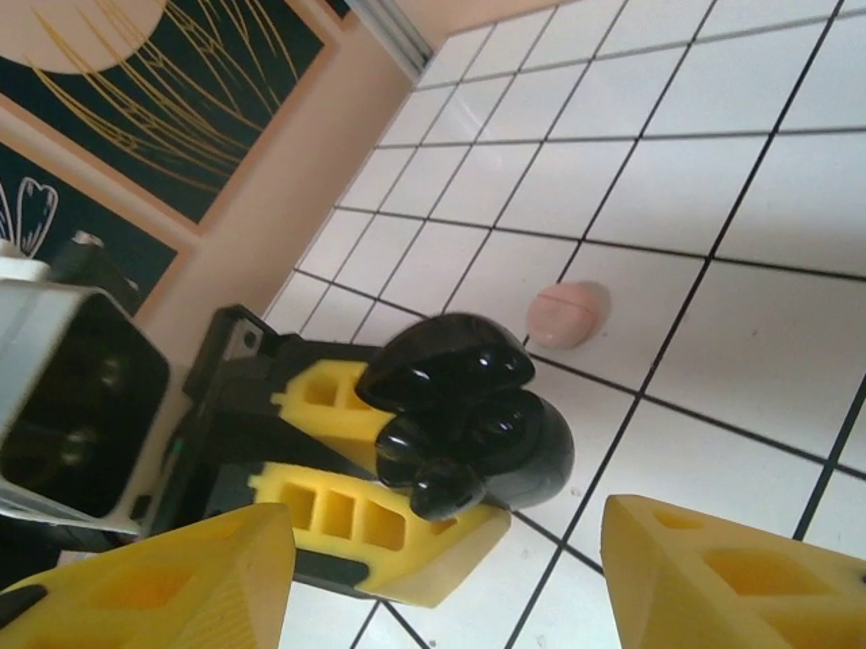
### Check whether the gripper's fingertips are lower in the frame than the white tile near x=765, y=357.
yes

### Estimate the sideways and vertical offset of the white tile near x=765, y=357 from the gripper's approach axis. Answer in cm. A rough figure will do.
right 18 / down 7

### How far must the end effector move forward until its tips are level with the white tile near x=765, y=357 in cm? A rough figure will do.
18

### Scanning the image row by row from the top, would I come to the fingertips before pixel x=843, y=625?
yes

